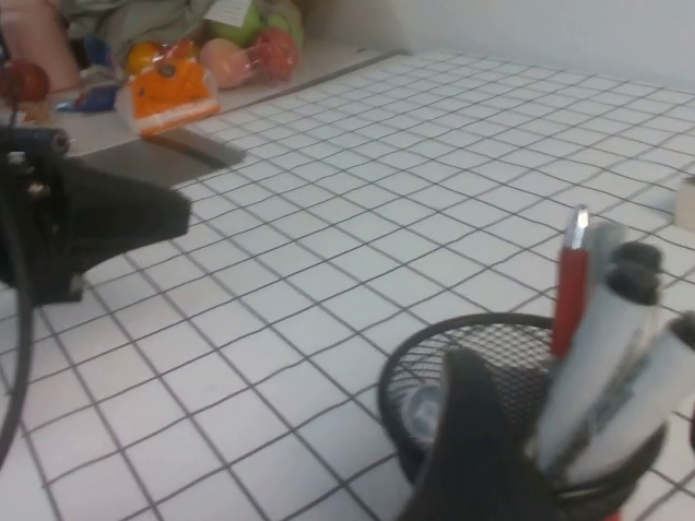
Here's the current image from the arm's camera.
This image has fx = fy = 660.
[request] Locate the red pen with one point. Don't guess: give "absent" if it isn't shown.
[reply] x=570, y=295
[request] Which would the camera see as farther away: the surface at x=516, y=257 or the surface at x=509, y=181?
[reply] surface at x=509, y=181
